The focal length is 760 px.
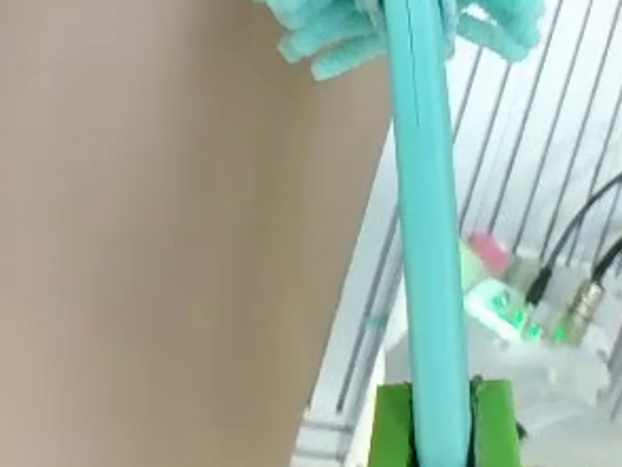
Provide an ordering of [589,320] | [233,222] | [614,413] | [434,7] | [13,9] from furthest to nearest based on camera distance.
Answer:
1. [614,413]
2. [589,320]
3. [233,222]
4. [13,9]
5. [434,7]

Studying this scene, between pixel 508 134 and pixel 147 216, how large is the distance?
337 mm

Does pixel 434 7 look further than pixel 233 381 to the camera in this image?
No

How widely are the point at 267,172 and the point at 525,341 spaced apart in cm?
27.9

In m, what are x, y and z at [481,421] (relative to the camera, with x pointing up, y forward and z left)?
(-0.032, 0.126, -0.029)

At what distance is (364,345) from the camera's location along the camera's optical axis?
66.7 cm

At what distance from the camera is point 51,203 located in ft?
1.451

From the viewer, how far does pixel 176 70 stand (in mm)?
439

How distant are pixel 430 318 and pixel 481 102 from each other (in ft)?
1.768

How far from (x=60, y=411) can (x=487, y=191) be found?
395mm

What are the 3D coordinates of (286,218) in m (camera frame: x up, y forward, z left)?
(0.009, 0.474, 0.015)

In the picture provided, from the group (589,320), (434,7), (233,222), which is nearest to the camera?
(434,7)

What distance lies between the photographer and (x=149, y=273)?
1.528 feet

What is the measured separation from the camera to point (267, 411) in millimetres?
504

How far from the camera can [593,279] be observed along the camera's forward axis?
61.7cm

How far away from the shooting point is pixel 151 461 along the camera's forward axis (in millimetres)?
496

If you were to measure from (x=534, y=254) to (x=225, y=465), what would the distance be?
338mm

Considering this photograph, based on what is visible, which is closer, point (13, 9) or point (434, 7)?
point (434, 7)

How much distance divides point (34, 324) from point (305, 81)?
225mm

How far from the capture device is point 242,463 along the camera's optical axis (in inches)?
20.09

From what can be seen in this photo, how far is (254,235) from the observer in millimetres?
473

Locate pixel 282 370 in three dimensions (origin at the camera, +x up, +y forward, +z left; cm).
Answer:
(-9.0, 49.9, 2.0)
